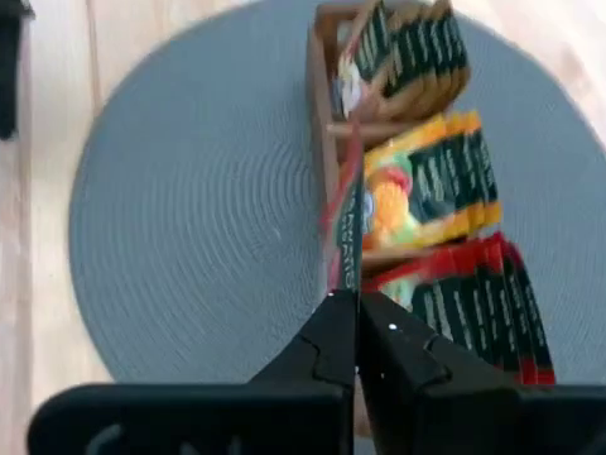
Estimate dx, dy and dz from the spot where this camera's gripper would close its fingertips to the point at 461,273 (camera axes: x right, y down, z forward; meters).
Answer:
(0.057, 0.001, 0.071)

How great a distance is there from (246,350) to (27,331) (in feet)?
0.416

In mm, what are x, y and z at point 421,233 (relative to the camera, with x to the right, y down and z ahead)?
(61, 3, 210)

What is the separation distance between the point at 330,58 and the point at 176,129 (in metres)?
0.118

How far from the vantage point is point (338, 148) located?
0.783 feet

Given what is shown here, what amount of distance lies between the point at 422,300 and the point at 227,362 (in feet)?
0.388

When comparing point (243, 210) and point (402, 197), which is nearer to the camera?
point (402, 197)

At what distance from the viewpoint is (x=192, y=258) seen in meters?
0.257

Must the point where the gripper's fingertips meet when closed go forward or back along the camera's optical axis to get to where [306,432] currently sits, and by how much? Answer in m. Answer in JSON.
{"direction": "back", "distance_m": 0.073}

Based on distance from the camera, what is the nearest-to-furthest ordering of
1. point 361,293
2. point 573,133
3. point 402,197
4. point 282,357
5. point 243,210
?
1. point 282,357
2. point 361,293
3. point 402,197
4. point 243,210
5. point 573,133

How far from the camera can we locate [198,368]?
23.2cm

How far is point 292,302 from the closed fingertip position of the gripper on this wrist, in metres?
0.144

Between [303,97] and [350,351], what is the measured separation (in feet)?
0.875

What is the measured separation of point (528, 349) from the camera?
0.164m

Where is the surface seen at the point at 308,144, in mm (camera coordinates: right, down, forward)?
(4, -59, 293)

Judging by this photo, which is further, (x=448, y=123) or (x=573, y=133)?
(x=573, y=133)

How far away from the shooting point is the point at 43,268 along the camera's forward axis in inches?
9.87

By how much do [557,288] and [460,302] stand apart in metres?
0.128

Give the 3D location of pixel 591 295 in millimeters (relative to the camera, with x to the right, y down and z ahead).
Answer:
(187, 44, 259)

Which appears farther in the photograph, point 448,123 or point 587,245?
point 587,245

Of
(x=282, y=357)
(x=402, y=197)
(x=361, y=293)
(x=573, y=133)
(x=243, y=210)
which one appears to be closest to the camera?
(x=282, y=357)

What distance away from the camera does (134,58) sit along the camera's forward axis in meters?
0.316

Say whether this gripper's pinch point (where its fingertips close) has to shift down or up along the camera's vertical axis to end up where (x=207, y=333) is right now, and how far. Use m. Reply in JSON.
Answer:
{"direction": "down", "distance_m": 0.042}

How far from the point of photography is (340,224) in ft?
0.374

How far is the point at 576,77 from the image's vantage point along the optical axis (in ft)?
1.086

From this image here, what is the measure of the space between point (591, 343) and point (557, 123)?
16.6cm

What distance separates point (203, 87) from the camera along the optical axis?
308 mm
